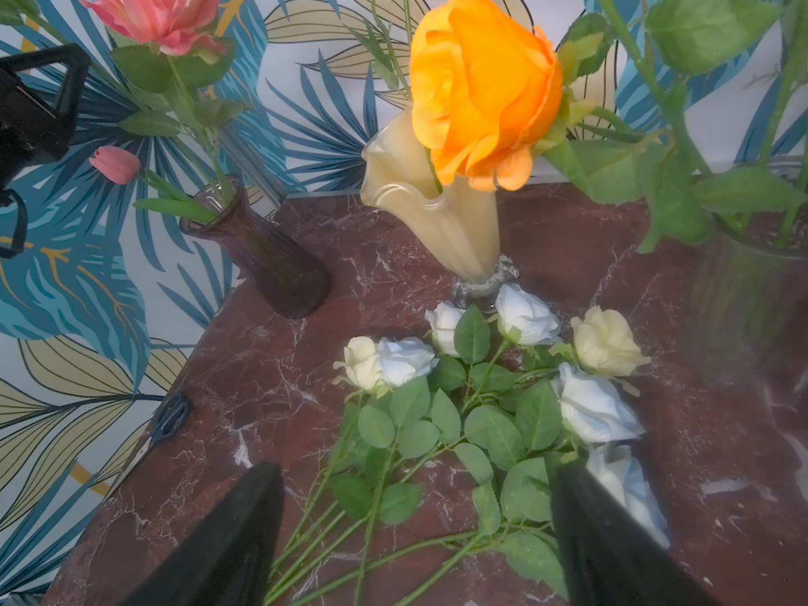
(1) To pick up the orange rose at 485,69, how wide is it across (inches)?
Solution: 2.4 in
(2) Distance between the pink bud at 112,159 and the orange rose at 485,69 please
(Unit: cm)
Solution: Somewhere around 48.8 cm.
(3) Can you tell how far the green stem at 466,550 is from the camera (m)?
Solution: 0.354 m, roughly.
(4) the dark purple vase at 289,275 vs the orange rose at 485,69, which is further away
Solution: the dark purple vase
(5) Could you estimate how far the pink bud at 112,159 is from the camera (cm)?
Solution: It's 43.9 cm away.
